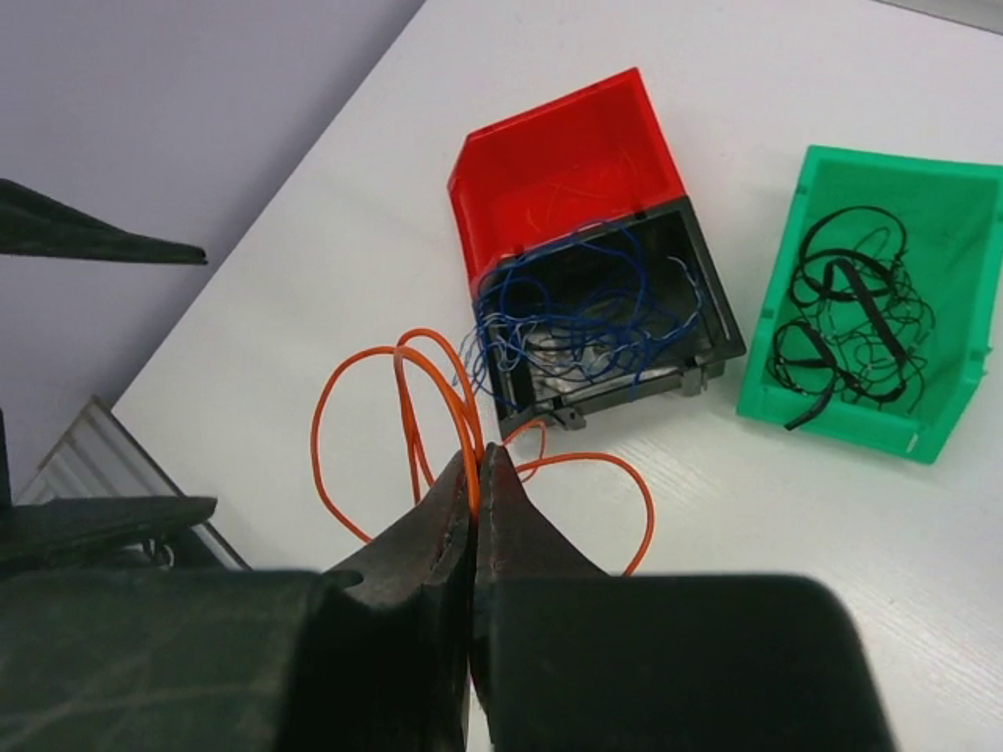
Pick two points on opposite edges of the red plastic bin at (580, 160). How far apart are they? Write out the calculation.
Physical span ~ 17.5 cm
Edge pixels: (457, 220), (662, 138)
Span in pixels = sqrt((662 - 457)**2 + (220 - 138)**2) = 221 px
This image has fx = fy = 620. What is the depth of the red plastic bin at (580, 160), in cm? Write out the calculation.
Depth = focal length * physical span / span in pixels = 620 * 17.5 / 221 = 49.1 cm
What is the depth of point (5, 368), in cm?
55.6
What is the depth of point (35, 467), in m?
0.632
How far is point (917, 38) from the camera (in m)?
0.487
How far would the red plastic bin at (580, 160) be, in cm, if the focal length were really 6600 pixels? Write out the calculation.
Depth = focal length * physical span / span in pixels = 6600 * 17.5 / 221 = 522.6 cm
